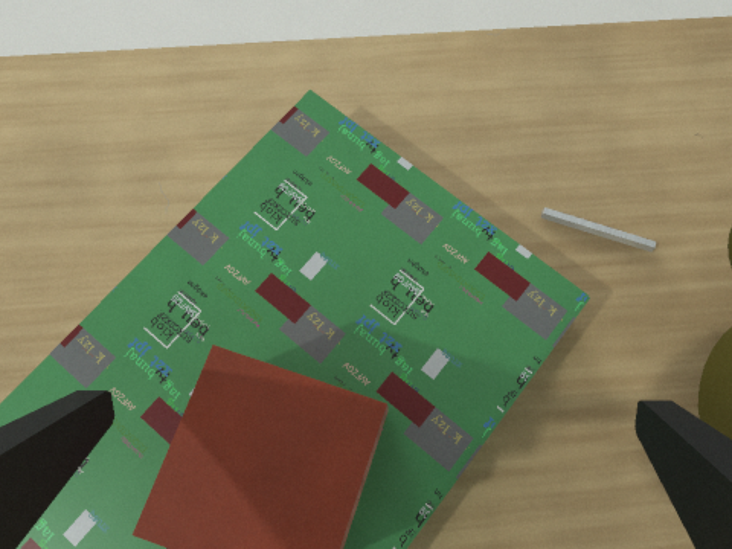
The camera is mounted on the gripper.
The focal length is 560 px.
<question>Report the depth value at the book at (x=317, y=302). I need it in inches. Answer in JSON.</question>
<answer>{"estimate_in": 7.4}</answer>
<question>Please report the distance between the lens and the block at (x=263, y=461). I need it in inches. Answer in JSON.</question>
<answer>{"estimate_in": 5.2}</answer>
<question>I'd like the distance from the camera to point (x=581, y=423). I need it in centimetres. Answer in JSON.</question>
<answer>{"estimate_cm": 19.8}</answer>
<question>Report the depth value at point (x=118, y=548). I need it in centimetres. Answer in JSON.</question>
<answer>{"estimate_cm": 17.1}</answer>
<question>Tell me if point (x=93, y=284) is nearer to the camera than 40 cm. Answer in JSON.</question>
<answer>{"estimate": true}</answer>
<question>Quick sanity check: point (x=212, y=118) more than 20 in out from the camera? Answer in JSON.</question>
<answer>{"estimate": false}</answer>
